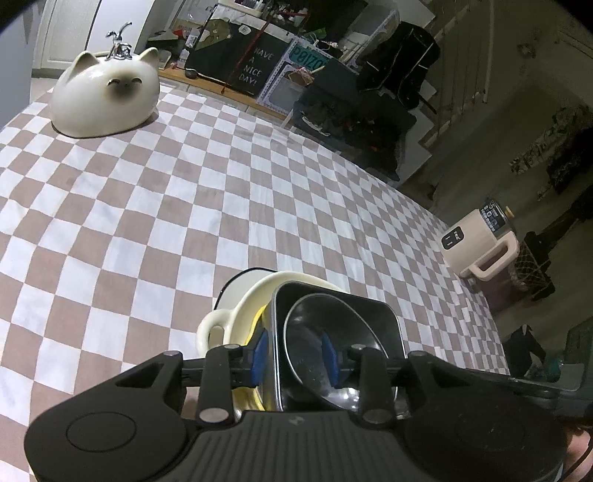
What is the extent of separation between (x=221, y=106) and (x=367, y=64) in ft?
5.387

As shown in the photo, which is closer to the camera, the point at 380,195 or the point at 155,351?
the point at 155,351

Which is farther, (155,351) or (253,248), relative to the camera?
(253,248)

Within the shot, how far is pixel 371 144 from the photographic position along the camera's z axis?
6.049 ft

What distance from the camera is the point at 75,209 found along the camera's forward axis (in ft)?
0.741

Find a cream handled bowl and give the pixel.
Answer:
(246,313)

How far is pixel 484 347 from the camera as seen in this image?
57.4 cm

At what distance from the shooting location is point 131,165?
29.8 centimetres

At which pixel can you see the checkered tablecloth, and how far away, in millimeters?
(148, 207), 283 millimeters

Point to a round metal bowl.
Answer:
(326, 333)

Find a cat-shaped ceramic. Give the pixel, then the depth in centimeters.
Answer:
(105,98), 24.6 centimeters

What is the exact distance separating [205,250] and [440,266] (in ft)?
1.906

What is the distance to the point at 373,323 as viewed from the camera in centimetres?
23.7

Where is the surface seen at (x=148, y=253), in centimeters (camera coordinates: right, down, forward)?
(-15.3, -1.8, 25.7)

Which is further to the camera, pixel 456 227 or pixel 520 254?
pixel 520 254

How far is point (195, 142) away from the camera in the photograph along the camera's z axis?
38.9 centimetres

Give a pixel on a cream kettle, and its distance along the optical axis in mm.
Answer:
(478, 244), 615 mm

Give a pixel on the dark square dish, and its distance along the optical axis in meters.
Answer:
(370,315), 0.239 meters

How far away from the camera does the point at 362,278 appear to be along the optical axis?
0.428m

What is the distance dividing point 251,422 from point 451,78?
8.496 feet

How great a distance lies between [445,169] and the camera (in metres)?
2.772

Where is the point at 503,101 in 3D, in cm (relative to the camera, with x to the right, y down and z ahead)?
(216.4, -177.1, 186.2)

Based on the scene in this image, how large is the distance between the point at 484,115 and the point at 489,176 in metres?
0.671
